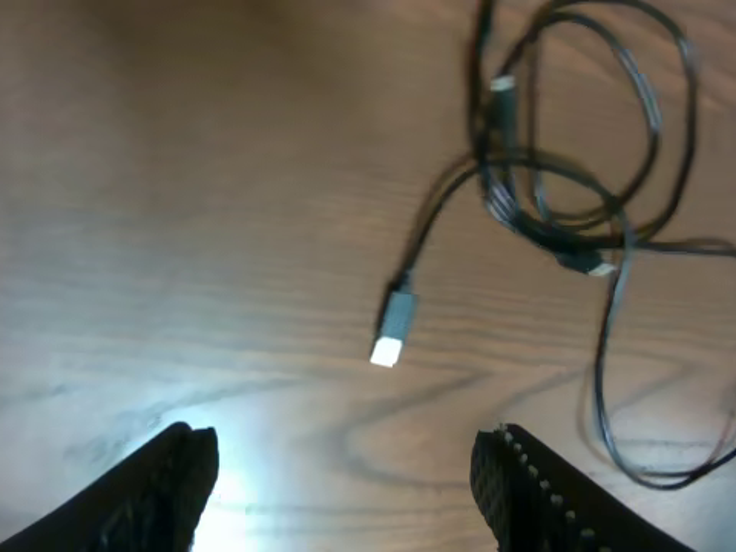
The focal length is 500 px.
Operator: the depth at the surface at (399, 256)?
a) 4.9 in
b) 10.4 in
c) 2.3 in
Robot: b)
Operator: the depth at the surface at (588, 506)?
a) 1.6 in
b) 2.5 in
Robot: b)
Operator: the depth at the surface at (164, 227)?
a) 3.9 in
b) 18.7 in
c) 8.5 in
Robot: c)
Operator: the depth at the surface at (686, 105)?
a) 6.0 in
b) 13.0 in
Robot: b)
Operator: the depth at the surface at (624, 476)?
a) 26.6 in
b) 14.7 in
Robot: b)
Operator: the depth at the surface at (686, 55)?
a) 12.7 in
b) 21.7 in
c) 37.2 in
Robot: a)
